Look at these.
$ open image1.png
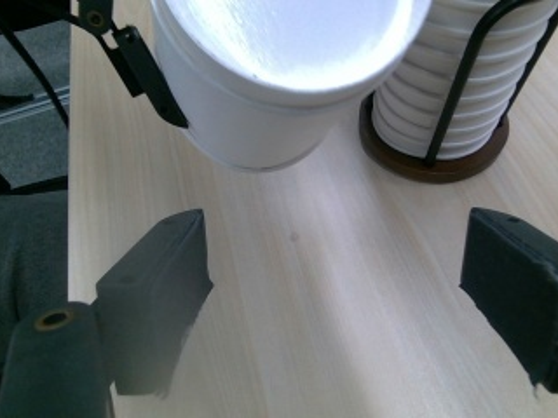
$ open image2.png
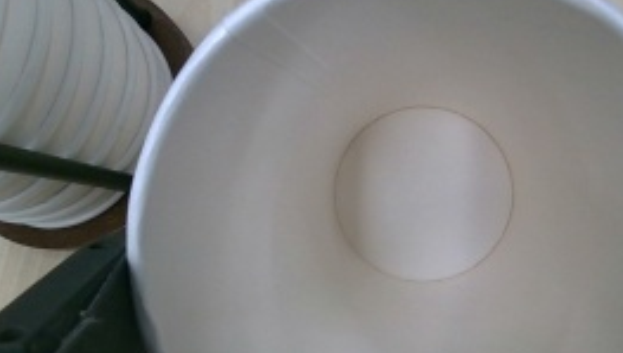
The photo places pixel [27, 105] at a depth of 0.13 m.
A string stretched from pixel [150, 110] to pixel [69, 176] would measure 0.04 m.
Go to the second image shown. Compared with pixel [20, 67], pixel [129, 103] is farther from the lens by 0.04 m.
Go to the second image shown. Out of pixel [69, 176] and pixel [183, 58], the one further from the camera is pixel [183, 58].
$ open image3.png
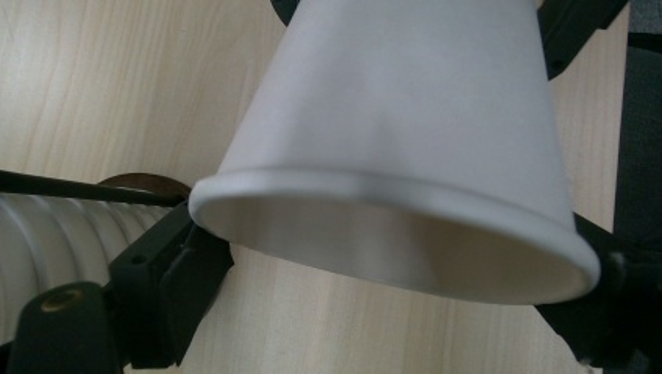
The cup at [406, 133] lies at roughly 0.05 m from the camera.
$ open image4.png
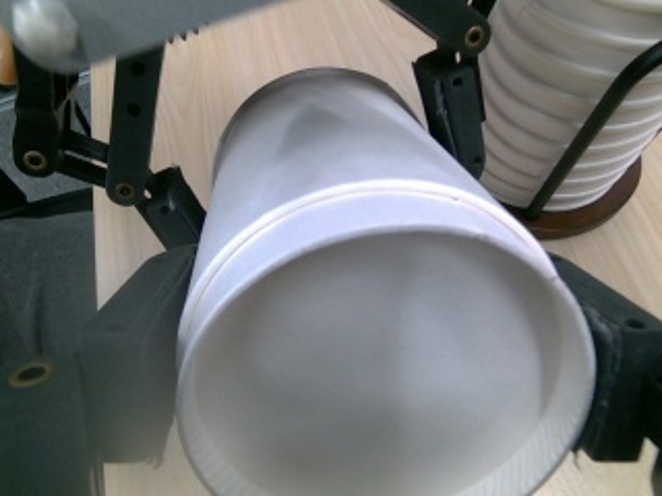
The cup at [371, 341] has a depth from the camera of 0.07 m.
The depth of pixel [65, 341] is 0.34 m.
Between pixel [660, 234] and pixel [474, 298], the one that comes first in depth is pixel [474, 298].
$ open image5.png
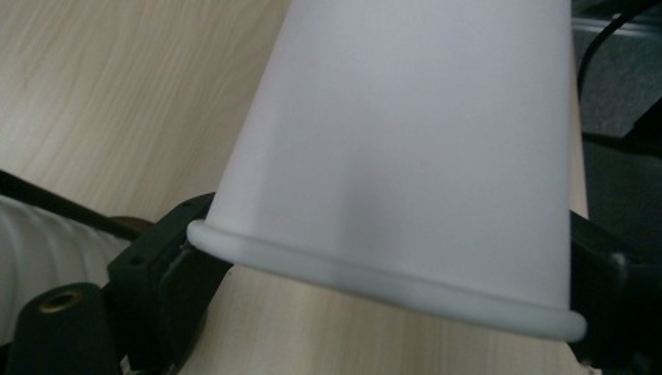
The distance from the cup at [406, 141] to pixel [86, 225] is 0.14 m.
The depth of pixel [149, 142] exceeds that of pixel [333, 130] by 0.18 m.
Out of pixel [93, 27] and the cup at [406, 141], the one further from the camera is pixel [93, 27].
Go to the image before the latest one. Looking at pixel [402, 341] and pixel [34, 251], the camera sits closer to pixel [402, 341].
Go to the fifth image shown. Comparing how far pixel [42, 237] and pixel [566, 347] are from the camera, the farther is pixel [566, 347].
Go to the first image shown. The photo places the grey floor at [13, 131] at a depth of 1.27 m.
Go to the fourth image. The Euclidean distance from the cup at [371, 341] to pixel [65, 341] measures 0.35 m.
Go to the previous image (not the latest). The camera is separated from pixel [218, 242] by 0.07 m.
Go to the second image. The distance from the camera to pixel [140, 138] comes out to 0.18 m.
